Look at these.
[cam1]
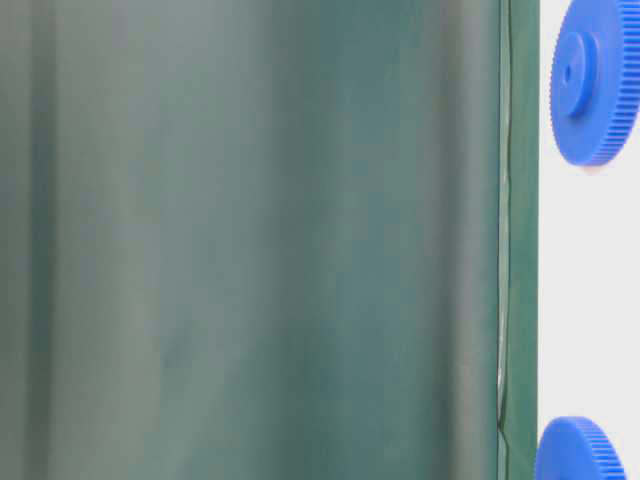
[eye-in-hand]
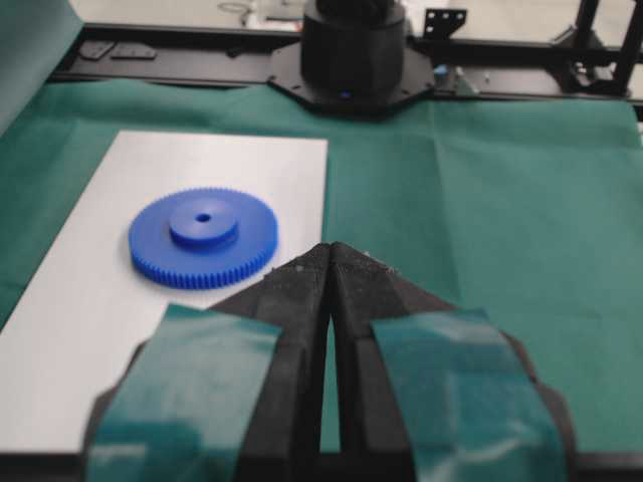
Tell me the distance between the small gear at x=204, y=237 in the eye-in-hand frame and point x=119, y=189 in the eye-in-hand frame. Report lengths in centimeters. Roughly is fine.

Around 14 centimeters

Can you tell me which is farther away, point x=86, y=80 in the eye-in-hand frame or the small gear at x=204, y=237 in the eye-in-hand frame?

Point x=86, y=80 in the eye-in-hand frame

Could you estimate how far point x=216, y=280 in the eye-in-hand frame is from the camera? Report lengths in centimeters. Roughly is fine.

Around 47 centimeters

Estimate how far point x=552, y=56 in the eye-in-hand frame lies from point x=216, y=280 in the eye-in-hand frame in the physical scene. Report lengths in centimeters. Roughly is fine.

Around 61 centimeters

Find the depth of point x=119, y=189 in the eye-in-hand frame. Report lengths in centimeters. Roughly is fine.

Around 58 centimeters

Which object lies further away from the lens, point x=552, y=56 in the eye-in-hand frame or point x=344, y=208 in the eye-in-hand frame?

Point x=552, y=56 in the eye-in-hand frame

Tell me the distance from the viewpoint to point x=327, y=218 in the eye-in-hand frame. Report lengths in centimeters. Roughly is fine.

Around 55 centimeters

